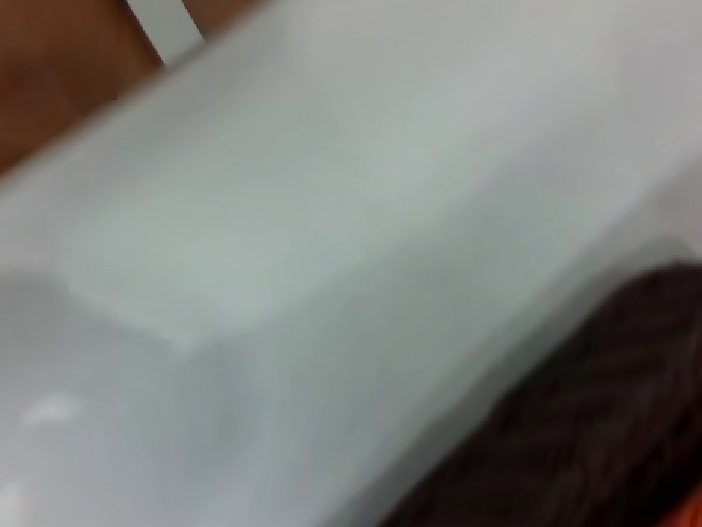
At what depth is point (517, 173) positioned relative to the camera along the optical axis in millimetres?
329

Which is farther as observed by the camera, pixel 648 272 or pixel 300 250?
pixel 648 272

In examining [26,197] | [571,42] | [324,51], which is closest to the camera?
[26,197]

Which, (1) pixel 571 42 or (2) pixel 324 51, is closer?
(2) pixel 324 51

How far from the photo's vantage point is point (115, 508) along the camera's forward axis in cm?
24.6

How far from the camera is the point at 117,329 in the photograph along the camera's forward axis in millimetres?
242

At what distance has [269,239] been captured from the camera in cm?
26.9

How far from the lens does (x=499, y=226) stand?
32.6 cm

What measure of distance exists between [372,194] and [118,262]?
0.088m

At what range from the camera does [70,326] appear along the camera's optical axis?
234mm

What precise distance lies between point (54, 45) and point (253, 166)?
65mm

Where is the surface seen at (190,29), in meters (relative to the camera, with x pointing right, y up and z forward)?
(-0.044, 0.064, 0.247)

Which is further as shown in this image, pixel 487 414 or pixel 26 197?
pixel 487 414

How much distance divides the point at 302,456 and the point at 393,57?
13.0 centimetres

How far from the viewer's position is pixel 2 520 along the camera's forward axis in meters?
0.228

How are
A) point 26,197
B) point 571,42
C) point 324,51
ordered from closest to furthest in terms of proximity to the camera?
point 26,197
point 324,51
point 571,42

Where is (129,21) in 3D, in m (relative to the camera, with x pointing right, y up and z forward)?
(-0.058, 0.063, 0.236)

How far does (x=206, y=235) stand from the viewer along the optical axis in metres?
0.256

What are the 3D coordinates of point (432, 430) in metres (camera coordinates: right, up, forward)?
(0.028, -0.058, 0.314)

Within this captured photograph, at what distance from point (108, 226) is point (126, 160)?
0.060ft

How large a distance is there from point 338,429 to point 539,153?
0.418 ft

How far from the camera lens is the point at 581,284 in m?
0.353

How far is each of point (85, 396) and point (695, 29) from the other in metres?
0.290
